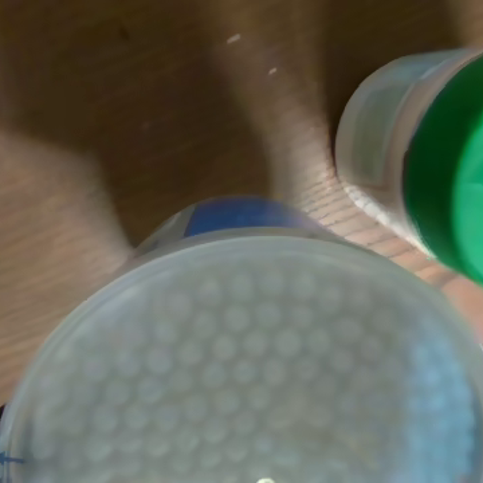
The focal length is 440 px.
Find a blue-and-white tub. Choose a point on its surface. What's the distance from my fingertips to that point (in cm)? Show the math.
Where the fingertips would meet: at (257, 396), depth ~ 9.5 cm
Blue-and-white tub: at (252, 369), depth ~ 6.9 cm
Forward = object depth - fingertip depth = 6.9 - 9.5 = -2.6 cm
Right of the fingertips ~ 0.0 cm
Down from the fingertips ~ -1.4 cm
Distance = sqrt(forward**2 + right**2 + down**2) = sqrt((-2.6)**2 + 0.0**2 + (-1.4)**2) = 3.0 cm
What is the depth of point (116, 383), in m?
0.067
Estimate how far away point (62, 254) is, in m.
0.169
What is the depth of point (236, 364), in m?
0.068
